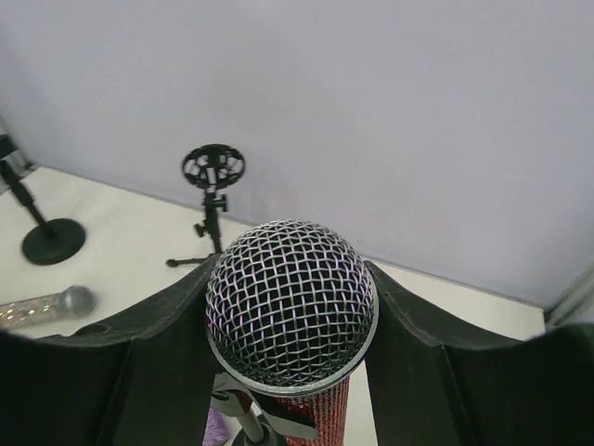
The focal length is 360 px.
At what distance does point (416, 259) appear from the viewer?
26.67 inches

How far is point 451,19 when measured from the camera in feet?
1.321

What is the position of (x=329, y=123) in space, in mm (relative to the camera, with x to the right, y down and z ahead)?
(46, -148, 543)

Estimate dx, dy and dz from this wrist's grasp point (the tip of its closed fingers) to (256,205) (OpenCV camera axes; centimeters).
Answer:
(-8.0, -5.1, 57.3)

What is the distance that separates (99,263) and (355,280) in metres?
0.677

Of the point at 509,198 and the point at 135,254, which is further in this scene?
the point at 135,254

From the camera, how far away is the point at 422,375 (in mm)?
69

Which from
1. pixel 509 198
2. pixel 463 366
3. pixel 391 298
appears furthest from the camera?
pixel 509 198

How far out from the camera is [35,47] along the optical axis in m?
0.633

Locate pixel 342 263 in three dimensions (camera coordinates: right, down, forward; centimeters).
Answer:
(1.3, 1.2, 10.9)

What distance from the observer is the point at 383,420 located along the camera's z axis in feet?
0.331

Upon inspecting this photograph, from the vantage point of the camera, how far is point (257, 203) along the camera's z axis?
71.5cm

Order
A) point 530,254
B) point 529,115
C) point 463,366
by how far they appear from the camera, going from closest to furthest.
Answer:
point 463,366 < point 529,115 < point 530,254

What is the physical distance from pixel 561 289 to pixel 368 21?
536mm

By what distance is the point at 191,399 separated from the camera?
9.9 centimetres

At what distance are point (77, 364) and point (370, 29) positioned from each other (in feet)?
1.569

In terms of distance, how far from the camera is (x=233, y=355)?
102 mm

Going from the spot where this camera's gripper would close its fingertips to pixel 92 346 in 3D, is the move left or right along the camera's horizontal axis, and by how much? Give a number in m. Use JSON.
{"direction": "left", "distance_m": 0.029}

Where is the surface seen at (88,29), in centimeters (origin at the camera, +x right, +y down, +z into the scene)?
(-33.3, -30.7, 57.1)

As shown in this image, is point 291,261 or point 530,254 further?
point 530,254

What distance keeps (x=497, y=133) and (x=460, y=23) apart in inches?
5.84

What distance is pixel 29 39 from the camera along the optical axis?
625 millimetres

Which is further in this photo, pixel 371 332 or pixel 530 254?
pixel 530 254

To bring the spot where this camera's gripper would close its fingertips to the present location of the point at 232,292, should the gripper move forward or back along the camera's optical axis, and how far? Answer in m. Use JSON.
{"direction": "back", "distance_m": 0.044}

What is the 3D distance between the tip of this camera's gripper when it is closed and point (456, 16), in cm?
39.3

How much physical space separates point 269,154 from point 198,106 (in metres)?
0.142
